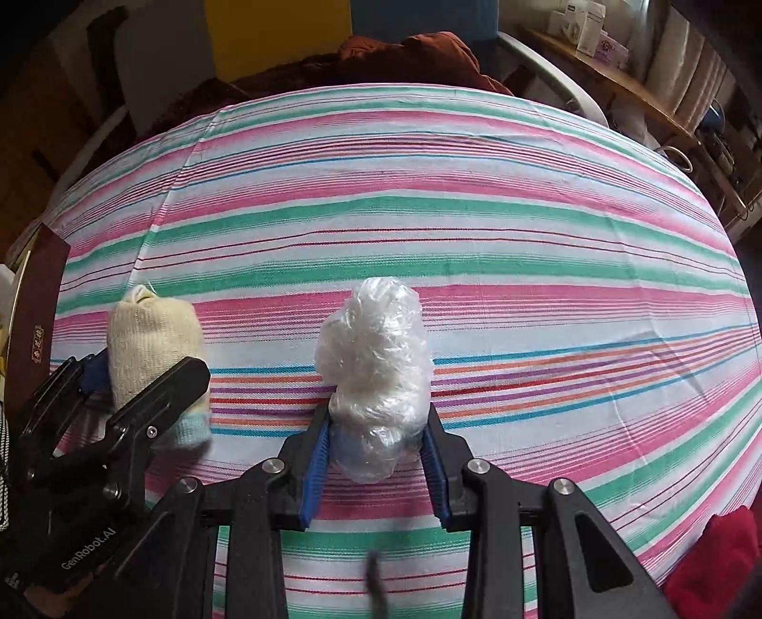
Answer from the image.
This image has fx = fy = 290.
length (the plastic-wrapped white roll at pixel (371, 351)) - 3 in
